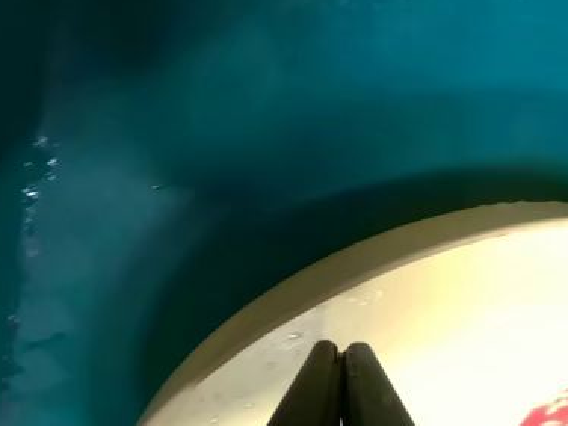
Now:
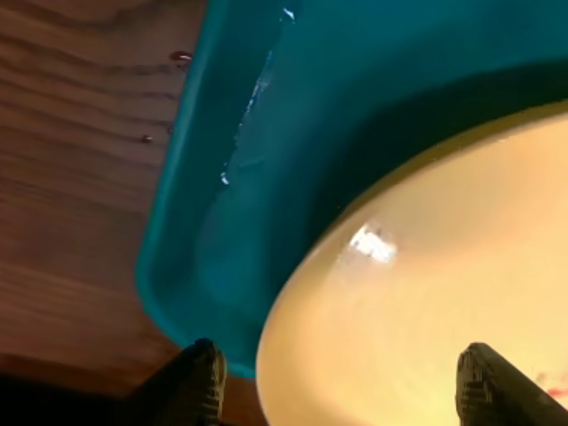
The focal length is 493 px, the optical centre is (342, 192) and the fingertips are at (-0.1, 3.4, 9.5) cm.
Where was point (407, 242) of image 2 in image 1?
[254, 399]
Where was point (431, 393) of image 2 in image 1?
out of view
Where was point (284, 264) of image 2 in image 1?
out of view
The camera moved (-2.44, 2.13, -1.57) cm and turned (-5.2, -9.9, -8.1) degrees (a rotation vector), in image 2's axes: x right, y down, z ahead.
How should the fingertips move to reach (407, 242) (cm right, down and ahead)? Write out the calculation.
Same point in image 1: (254, 399)
Lens distortion: small
Corrected for the turn = (254, 399) rotated by (5.2, 9.9, 8.1) degrees = (318, 337)
Shift in y = 337 - 242 = 95 px
Pixels from centre = 337 - 192 = 145 px
Depth = (focal length * move down - pixels from centre * move ahead) / shift = (493 * 2.13 - 145 * (-1.57)) / 95 = (1050.09 - (-227.65)) / 95 = 1277.74 / 95 = 13.4 cm
Right of the camera = (x - centre x) * depth / focal length = (407 - 342) * 13.4 / 493 = 1.8 cm
Down from the camera = (y - centre y) * depth / focal length = (242 - 192) * 13.4 / 493 = 1.4 cm
From the fingertips = (right, down, depth) - fingertips = (1.8, 1.4, 13.4) - (-0.1, 3.4, 9.5) = (1.9, -2.0, 3.9) cm
Between the fingers? no
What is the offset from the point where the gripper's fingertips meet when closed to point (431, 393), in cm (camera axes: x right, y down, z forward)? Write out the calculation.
Same point in image 1: out of view, so can't triangulate
Depth by eye ≈ 17.9 cm
Right of the camera = (x - centre x) * depth / focal length = (431 - 342) * 17.9 / 493 = 3.2 cm
Down from the camera = (y - centre y) * depth / focal length = (393 - 192) * 17.9 / 493 = 7.3 cm
From the fingertips = (right, down, depth) - fingertips = (3.2, 7.3, 17.9) - (-0.1, 3.4, 9.5) = (3.3, 3.9, 8.4) cm
Between the fingers? no
